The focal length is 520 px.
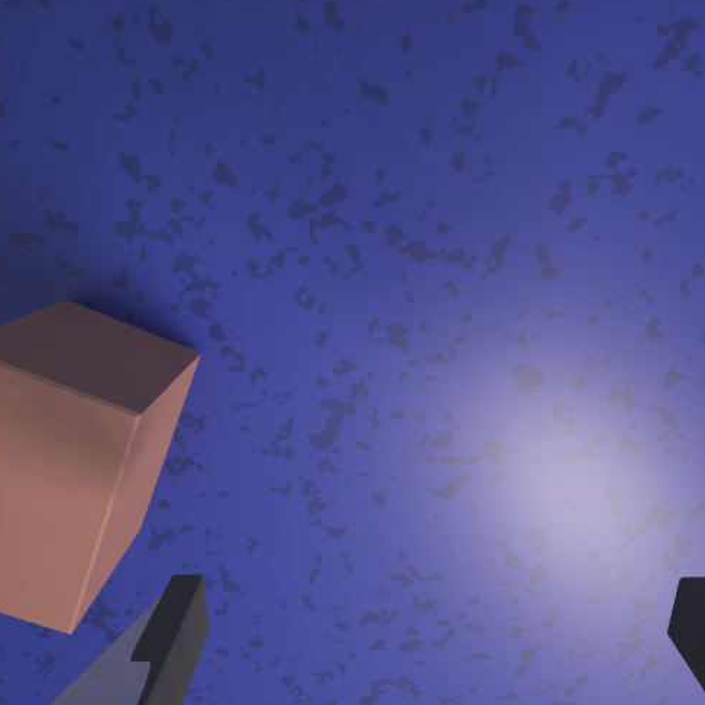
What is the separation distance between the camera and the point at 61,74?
0.112 m

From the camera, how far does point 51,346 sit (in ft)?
0.343

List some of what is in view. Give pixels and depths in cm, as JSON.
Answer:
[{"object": "block", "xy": [61, 455], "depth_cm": 9.8}]

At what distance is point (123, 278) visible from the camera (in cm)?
12.5

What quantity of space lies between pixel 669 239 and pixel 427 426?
7.2 cm

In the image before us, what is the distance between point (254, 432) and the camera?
0.449ft

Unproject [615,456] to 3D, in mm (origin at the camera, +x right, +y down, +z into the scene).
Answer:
(71, 28, 136)

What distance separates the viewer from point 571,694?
0.163 meters

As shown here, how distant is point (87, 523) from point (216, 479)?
42 mm

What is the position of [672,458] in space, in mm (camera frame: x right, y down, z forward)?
(86, 28, 136)

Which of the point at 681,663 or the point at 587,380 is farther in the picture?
the point at 681,663

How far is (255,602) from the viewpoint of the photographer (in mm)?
155

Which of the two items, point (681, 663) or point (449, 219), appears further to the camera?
point (681, 663)

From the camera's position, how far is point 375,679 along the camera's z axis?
0.535 ft

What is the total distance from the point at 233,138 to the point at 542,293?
0.079 meters

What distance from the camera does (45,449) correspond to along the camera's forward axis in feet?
0.322

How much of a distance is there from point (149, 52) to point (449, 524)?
135mm
